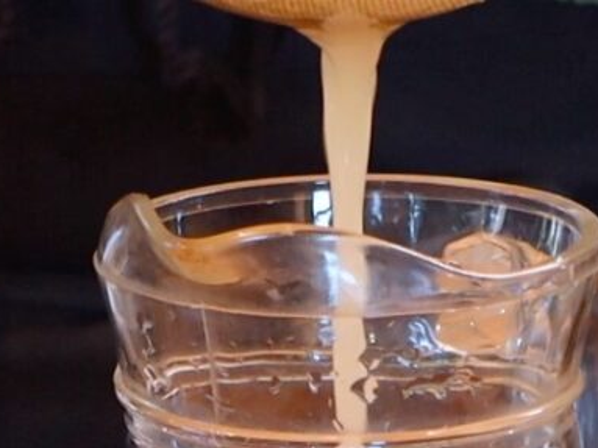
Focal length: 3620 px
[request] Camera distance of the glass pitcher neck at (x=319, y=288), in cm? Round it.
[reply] Roughly 66 centimeters.
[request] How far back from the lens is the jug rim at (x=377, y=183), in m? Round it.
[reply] Roughly 0.71 meters.
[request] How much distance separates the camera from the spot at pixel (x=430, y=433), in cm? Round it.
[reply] Roughly 66 centimeters.
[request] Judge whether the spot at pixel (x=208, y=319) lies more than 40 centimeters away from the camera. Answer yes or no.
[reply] Yes.
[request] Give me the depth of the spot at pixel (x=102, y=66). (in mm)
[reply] Roughly 841 millimeters.
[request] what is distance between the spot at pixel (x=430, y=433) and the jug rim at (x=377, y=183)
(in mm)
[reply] Roughly 71 millimeters.
